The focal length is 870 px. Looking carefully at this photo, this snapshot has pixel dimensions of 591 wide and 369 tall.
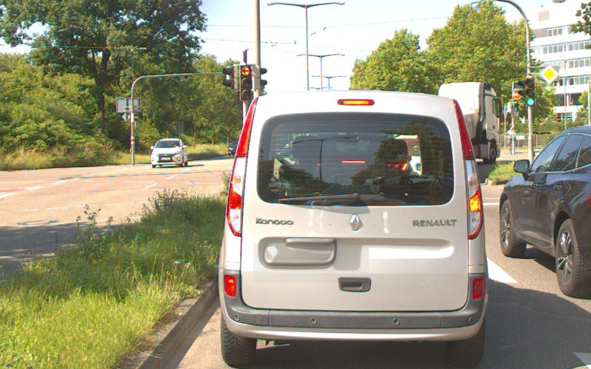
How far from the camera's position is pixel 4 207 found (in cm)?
2228

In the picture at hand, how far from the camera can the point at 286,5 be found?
59.4 metres

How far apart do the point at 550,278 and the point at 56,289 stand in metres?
5.31

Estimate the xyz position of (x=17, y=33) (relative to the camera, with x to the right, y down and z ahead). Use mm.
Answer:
(-22075, -11442, 69616)

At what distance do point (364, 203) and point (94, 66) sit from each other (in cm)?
7060

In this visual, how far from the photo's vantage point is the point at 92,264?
8.51m

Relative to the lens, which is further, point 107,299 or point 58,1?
point 58,1

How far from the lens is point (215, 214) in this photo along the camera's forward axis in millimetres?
13488

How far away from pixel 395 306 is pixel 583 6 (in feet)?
52.2

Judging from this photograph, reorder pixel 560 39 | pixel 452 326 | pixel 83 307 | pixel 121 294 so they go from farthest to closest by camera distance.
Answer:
pixel 560 39 > pixel 121 294 > pixel 83 307 > pixel 452 326

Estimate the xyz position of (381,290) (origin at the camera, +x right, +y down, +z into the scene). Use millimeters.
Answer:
(522, 610, 5301)

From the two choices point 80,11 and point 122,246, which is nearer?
point 122,246

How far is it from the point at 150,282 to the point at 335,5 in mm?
53409

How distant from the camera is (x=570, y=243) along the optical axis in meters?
8.59

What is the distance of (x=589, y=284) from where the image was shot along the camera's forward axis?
8005mm

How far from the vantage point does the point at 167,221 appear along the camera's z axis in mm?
13120

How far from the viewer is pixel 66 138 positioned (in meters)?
54.2

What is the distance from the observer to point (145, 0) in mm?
76038

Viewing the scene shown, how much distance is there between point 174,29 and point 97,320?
7081 cm

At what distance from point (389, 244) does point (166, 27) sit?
229 feet

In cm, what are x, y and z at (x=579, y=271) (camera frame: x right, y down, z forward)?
(272, 80, 828)

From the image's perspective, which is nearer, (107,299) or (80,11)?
(107,299)

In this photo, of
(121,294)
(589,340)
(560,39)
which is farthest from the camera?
(560,39)
